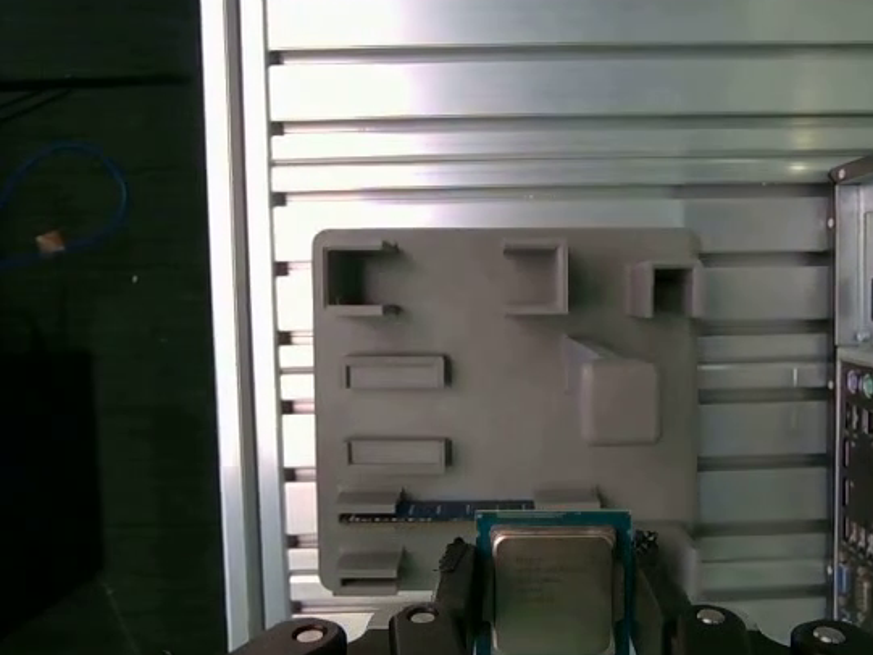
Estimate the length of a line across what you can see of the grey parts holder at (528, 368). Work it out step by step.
Actual size ≈ 21.6 cm
Opposite edges: (317, 413), (696, 407)
Size in the image = √((696 - 317)² + (413 - 407)²) = 379 px
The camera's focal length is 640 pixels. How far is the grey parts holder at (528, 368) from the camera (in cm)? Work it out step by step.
Depth = focal length · actual size / size in the image = 640 · 21.6 / 379 = 36.5 cm
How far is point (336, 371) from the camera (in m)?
0.36
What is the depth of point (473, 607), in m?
0.13
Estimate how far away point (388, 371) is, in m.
0.35
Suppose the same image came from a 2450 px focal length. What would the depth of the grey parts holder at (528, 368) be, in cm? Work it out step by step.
Depth = focal length · actual size / size in the image = 2450 · 21.6 / 379 = 139.6 cm
